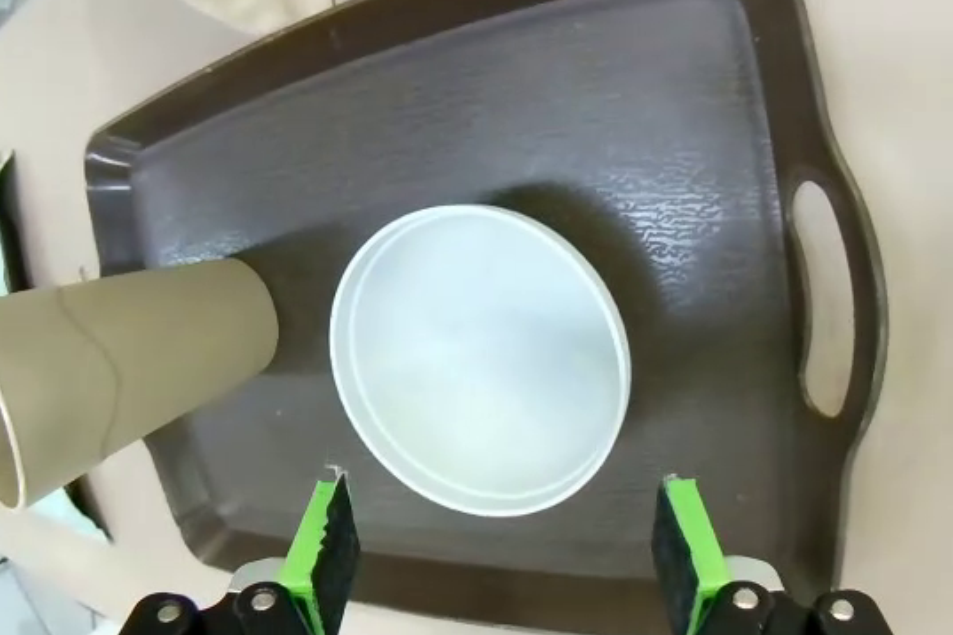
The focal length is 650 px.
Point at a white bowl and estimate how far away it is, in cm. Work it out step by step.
Pixel: (480, 344)
Endpoints: (480, 206), (480, 513)
Apparent size = 513 − 206 = 307 px
Physical size ≈ 12.2 cm
Distance = focal length × physical size / apparent size = 650 × 12.2 / 307 = 25.8 cm
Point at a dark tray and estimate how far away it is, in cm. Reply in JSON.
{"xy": [606, 78], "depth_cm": 23.5}
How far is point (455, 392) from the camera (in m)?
0.276
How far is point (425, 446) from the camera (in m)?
0.278
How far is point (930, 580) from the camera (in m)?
0.216
